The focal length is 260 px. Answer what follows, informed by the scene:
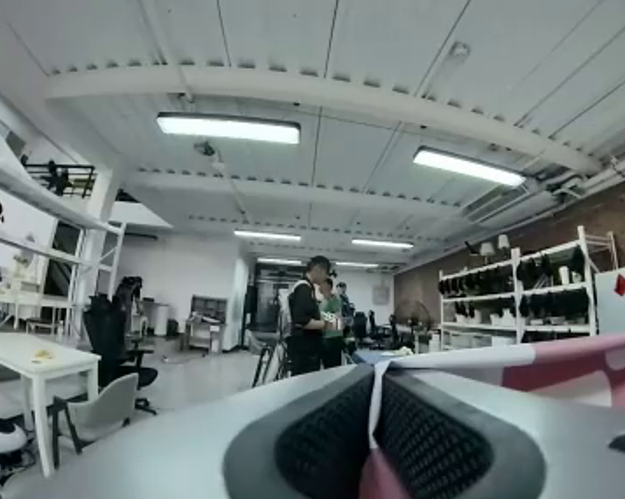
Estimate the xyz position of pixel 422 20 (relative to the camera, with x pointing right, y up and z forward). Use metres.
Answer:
(0.589, 1.374, 1.149)

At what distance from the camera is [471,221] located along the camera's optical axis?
351.2cm

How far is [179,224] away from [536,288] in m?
5.472

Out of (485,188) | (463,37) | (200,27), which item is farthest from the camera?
(485,188)

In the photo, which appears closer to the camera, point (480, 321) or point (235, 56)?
point (235, 56)

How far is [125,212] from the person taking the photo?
470.7cm

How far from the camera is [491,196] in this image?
112.39 inches

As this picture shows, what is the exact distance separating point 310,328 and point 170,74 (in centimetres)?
223.5

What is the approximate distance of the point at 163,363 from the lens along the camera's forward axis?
165.88 inches

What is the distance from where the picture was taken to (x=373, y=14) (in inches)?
47.15

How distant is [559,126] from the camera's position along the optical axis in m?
1.612

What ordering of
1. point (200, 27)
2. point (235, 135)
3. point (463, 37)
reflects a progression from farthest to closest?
point (235, 135) > point (200, 27) > point (463, 37)

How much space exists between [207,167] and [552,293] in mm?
4329

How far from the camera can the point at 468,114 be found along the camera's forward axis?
1772 millimetres

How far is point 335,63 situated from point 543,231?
3.333m

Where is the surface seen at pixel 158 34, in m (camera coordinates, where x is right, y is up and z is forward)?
(-1.154, 1.450, 1.447)

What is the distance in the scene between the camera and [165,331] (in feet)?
17.202

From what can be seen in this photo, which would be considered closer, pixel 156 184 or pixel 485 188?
pixel 485 188

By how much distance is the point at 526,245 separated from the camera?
3.010 m

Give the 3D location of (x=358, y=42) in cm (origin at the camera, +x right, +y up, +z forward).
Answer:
(24.0, 134.7, 141.9)

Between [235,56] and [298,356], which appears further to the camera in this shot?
[298,356]

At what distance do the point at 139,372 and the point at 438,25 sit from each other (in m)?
3.713

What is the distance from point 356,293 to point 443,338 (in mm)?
1979
